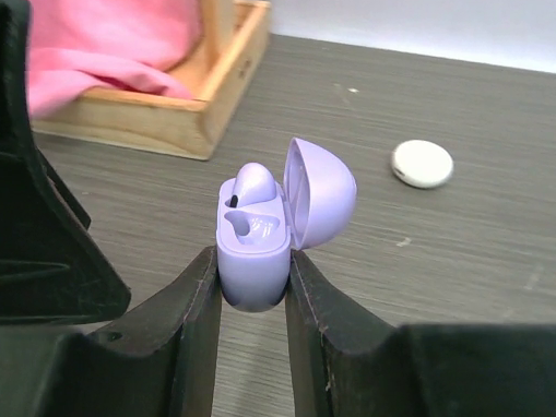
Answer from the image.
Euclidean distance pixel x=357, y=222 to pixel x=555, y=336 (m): 0.309
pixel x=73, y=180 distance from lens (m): 0.357
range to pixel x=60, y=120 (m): 0.379
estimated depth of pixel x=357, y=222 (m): 0.341
